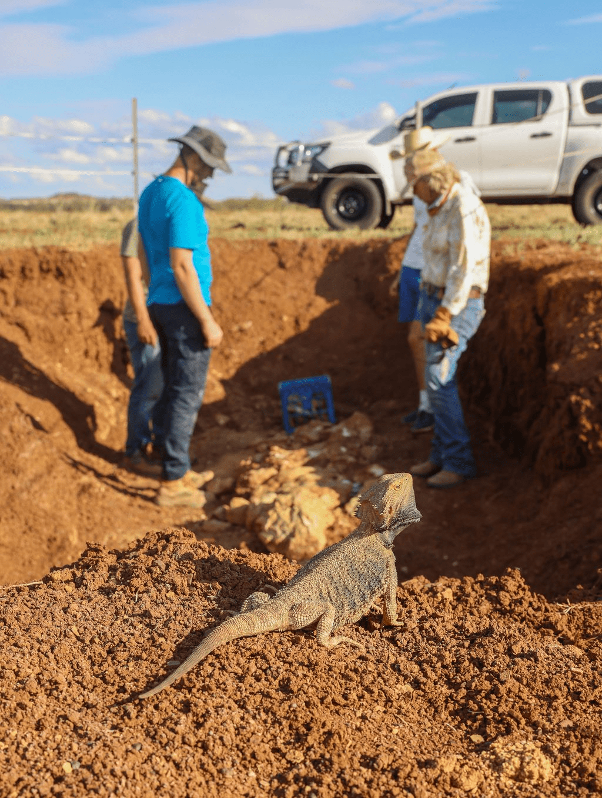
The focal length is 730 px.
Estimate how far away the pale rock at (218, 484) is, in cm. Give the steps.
Endpoints: (205, 485), (233, 486)
Real span ≈ 24.8 cm
Apparent span = √((233 - 205)² + (486 - 485)²) = 28 px
Distance = focal length × real span / apparent span = 730 × 24.8 / 28 = 646.6 cm
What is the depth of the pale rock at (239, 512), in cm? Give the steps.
Endpoints: (240, 496), (233, 524)
Real span ≈ 22.6 cm
Apparent span = √((240 - 233)² + (524 - 496)²) = 29 px
Distance = focal length × real span / apparent span = 730 × 22.6 / 29 = 568.9 cm
